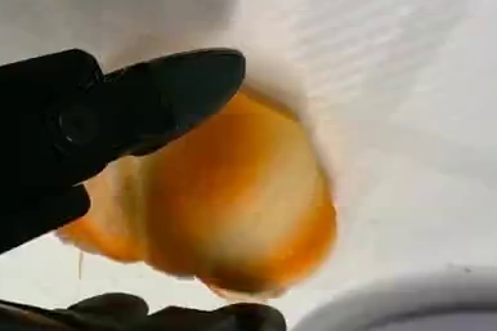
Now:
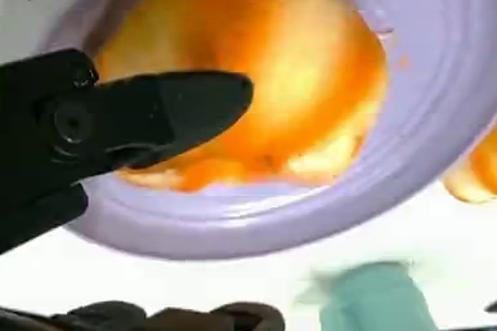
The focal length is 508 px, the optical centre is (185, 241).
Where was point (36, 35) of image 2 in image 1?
[340, 317]
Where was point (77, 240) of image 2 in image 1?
out of view
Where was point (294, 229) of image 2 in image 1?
out of view
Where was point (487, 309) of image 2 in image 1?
out of view
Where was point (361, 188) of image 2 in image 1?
out of view
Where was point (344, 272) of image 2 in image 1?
out of view
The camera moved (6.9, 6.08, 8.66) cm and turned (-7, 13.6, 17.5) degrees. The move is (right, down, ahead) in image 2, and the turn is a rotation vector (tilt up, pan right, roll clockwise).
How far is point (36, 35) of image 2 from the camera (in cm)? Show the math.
Match in image 1: (340, 317)
Lens distortion: small
With the camera's turn undone = (340, 317) rotated by (7, -13.6, -17.5) degrees = (221, 223)
Shift in y = 223 - 35 = 188 px
Pixels from centre = 223 - 241 = -18 px
Depth = (focal length * move down - pixels from centre * move ahead) / shift = (508 * 6.08 - (-18) * 8.66) / 188 = (3088.64 - (-155.88)) / 188 = 3244.52 / 188 = 17.3 cm
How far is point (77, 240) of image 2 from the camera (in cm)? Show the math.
Match in image 1: out of view, so can't triangulate
Depth: about 29.2 cm
